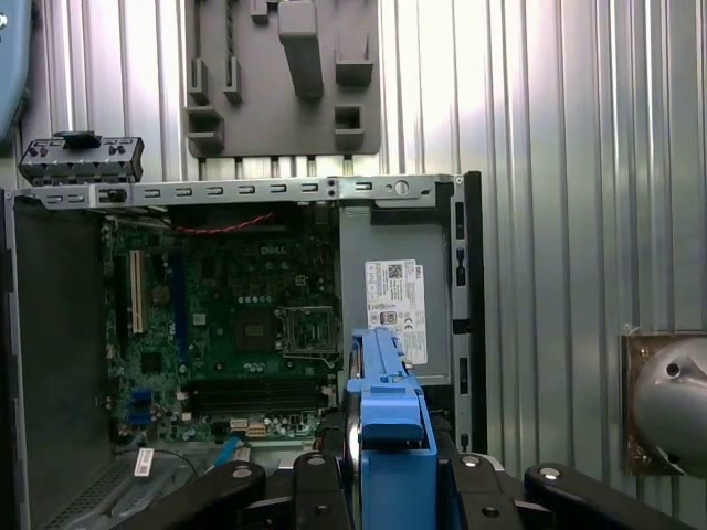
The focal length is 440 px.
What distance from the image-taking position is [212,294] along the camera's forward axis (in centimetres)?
45.4

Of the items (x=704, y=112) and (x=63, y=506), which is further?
(x=704, y=112)

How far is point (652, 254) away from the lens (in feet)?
1.588

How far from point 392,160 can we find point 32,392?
38.5 centimetres

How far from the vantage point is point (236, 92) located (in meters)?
0.445

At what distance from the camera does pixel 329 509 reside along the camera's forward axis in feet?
0.287

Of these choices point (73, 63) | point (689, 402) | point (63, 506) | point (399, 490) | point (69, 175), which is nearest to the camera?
point (399, 490)

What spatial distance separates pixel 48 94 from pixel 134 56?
4.01 inches

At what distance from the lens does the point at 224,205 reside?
1.010 feet

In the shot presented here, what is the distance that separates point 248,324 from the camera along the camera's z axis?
17.88 inches

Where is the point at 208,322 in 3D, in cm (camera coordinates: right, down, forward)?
(-15.1, 5.5, 45.5)

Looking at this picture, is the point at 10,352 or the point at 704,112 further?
the point at 704,112

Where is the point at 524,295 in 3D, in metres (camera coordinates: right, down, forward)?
(0.189, 0.028, 0.481)

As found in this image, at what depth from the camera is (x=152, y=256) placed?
44.9 centimetres

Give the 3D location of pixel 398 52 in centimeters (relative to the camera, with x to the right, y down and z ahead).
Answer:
(4.9, -23.9, 47.6)

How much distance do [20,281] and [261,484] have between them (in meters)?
0.305

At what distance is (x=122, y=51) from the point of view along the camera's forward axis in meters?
0.470

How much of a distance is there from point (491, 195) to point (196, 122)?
320 mm

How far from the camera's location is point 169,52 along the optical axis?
47.1cm

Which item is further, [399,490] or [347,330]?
[347,330]

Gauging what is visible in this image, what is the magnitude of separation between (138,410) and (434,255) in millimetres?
351

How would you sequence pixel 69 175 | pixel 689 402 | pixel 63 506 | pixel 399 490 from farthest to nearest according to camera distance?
pixel 689 402
pixel 63 506
pixel 69 175
pixel 399 490
